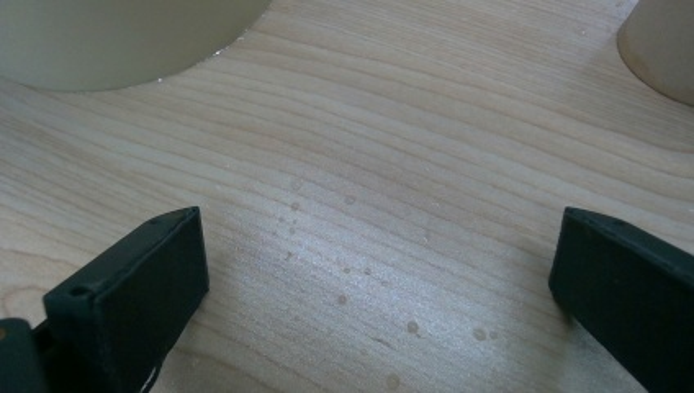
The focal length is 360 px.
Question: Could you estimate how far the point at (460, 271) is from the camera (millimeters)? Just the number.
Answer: 100

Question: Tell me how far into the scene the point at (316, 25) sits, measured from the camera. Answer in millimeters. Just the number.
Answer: 144

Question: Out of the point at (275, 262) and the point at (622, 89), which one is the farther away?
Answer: point at (622, 89)

